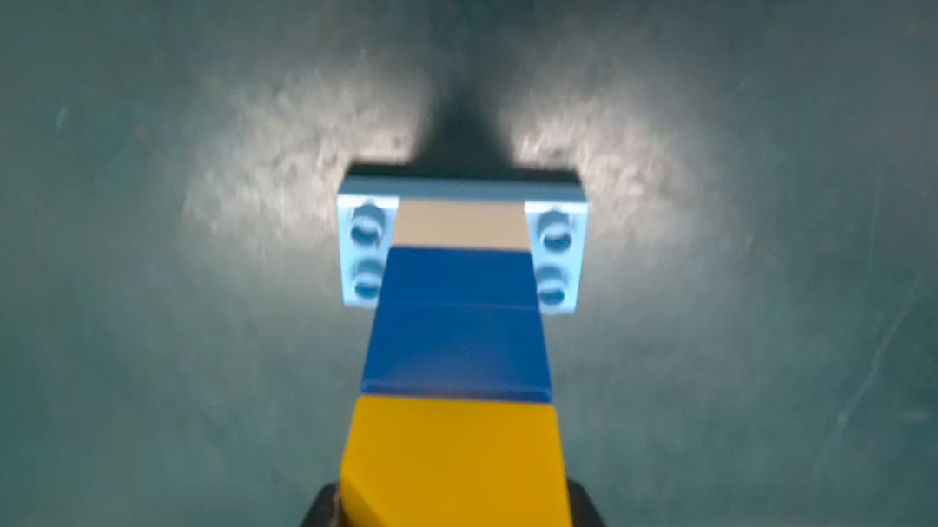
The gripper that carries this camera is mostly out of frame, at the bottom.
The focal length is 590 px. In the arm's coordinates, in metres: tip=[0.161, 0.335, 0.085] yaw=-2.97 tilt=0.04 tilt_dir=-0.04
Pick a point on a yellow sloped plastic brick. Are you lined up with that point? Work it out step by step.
Yellow sloped plastic brick: at (455, 490)
Where the gripper would land: (440, 523)
Error right in the picture ≈ 0.002 m
Error up in the picture ≈ 0.013 m
Picture right, in the arm's axes = (cos(yaw), sin(yaw)) = (cos(-2.97), sin(-2.97)) = (-0.985, -0.171)
Picture up, in the arm's axes = (-sin(yaw), cos(yaw)) = (0.171, -0.985)
Move = error right × picture right + error up × picture up = 0.002 × (-0.985, -0.171) + 0.013 × (0.171, -0.985) = (0.000, -0.013) m
New position = tip + move = (0.161, 0.335) + (0.000, -0.013) = (0.161, 0.322) m
Length of the move = √(0.000² + (-0.013)²) = 0.013 m
Lined up (within 0.02 m)? 0.013 < 0.02, so yes
